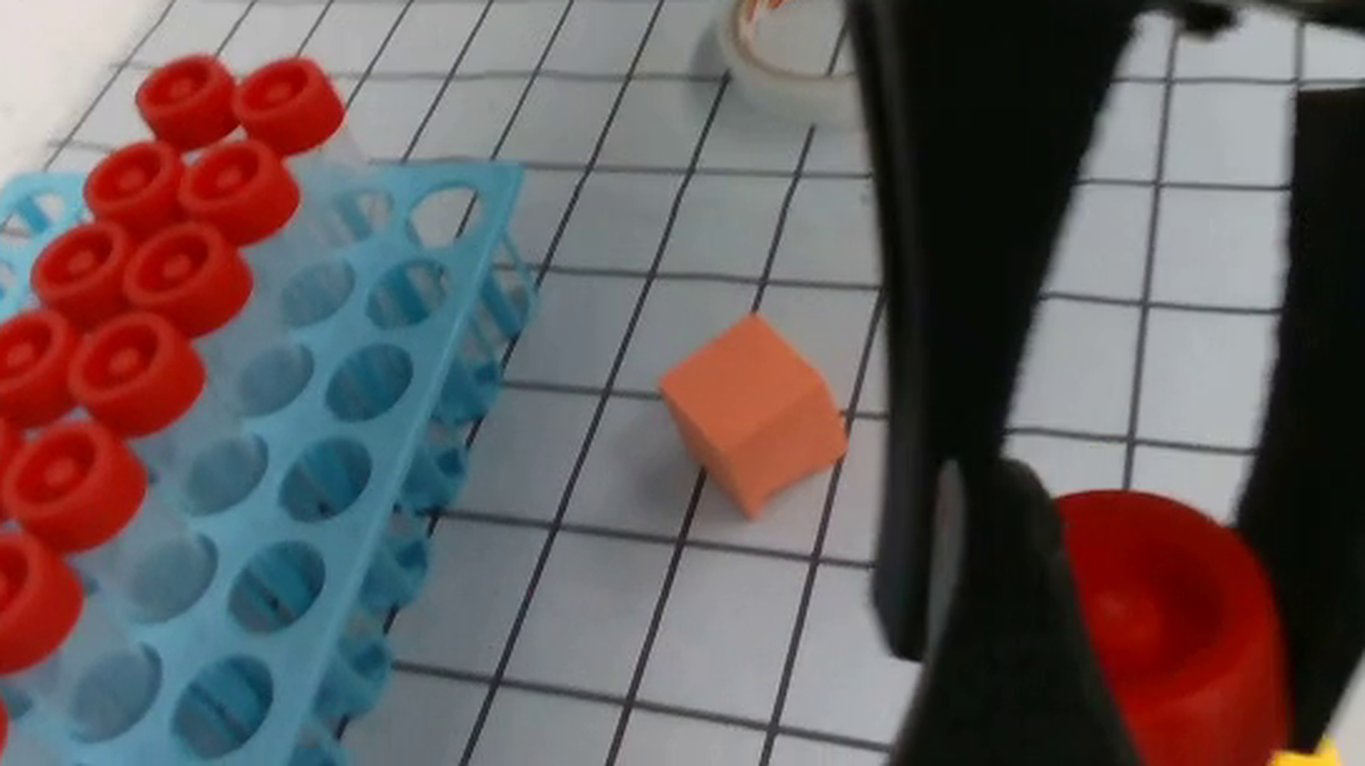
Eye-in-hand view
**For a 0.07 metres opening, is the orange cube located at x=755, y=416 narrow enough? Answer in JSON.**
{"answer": true}

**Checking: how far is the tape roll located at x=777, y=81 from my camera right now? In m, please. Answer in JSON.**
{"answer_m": 0.538}

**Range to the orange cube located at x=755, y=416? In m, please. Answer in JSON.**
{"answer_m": 0.410}

